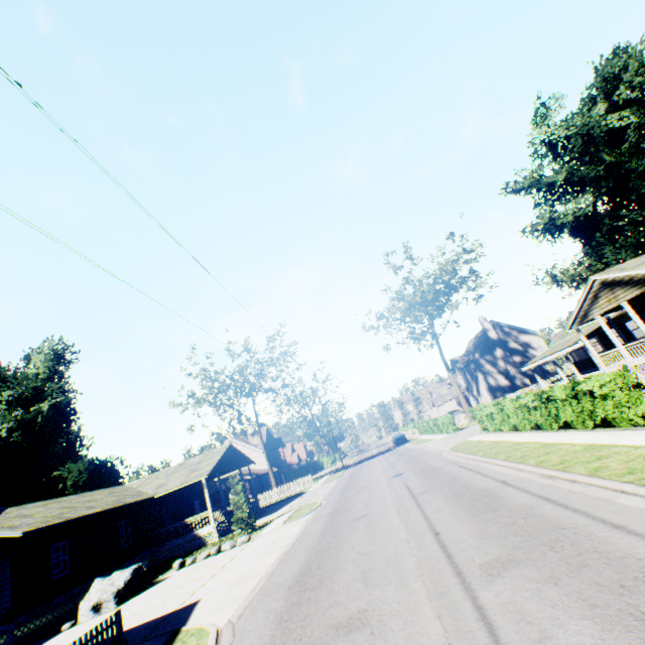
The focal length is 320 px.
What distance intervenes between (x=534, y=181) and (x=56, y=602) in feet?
225

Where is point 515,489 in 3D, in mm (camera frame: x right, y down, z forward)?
(5470, 4727, 9141)

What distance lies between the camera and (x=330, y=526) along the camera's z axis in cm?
1353

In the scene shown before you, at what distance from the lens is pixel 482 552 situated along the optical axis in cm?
628

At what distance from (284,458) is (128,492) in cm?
4022

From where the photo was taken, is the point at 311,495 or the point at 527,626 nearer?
the point at 527,626

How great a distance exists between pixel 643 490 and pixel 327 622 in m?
6.36

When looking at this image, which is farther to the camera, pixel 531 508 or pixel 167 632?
pixel 167 632

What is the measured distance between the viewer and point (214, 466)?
25.8 metres

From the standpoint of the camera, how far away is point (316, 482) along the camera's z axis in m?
38.9

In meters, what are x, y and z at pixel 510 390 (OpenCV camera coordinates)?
(25.86, 9.36, 44.38)

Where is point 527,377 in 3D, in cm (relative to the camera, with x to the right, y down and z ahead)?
(2838, 760, 4462)

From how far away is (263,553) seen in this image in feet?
43.0

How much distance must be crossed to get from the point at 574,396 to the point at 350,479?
67.9 ft

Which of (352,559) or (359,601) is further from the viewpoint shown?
(352,559)

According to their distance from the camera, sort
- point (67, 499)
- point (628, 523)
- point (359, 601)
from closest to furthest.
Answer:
1. point (628, 523)
2. point (359, 601)
3. point (67, 499)

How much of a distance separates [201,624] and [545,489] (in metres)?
9.37

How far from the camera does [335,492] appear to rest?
23750 mm

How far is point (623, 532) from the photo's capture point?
16.9 feet

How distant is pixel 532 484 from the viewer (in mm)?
9008

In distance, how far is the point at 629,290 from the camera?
1948cm

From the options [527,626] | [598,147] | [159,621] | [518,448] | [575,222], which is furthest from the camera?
[575,222]

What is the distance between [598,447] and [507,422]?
388 inches
